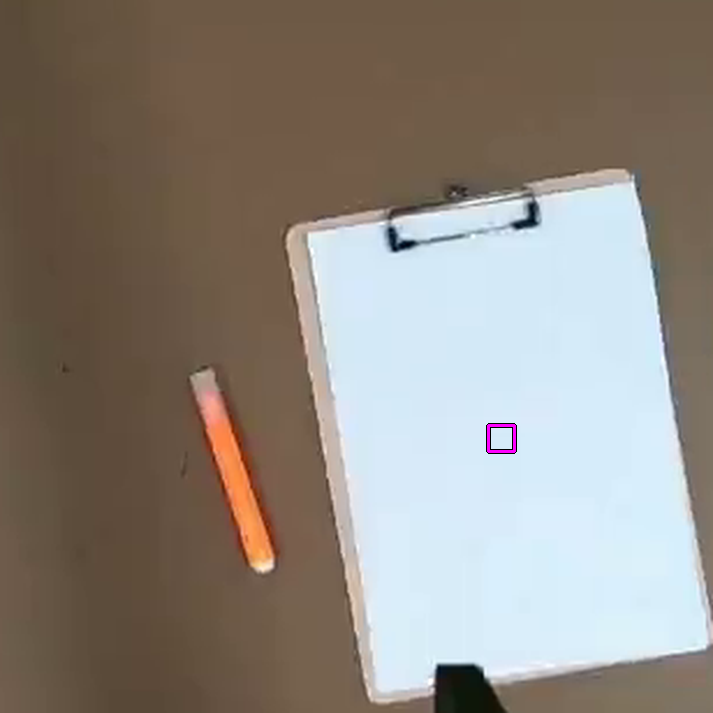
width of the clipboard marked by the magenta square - 8.8 inches
